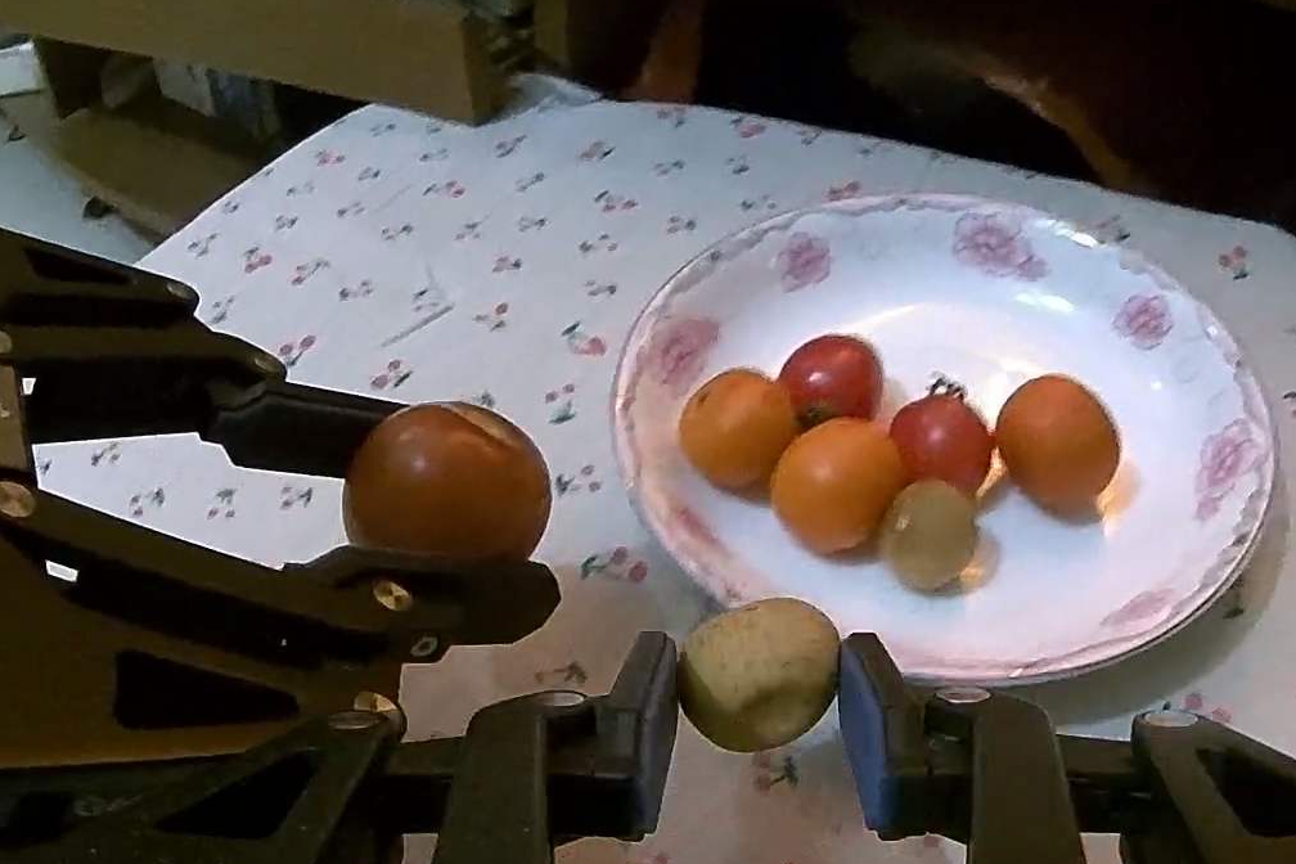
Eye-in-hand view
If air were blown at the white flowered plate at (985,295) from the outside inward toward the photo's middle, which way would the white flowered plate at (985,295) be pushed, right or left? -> left
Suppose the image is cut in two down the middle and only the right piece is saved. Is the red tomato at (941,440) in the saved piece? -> yes
